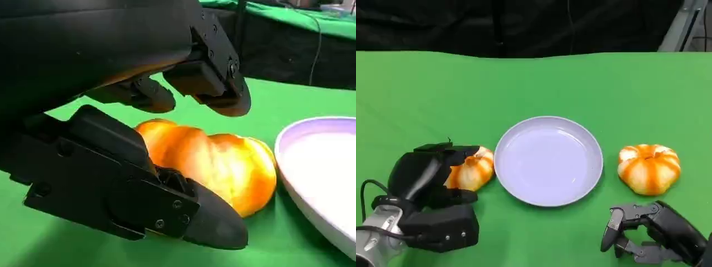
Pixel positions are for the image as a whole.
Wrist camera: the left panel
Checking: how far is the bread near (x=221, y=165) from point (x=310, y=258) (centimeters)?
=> 6.7 cm
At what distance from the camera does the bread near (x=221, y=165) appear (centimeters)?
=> 13.7 cm
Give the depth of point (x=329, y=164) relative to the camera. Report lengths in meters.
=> 0.212 m
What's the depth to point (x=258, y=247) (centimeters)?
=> 14.1 cm
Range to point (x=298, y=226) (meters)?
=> 0.155 m
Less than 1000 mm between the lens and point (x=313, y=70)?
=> yes
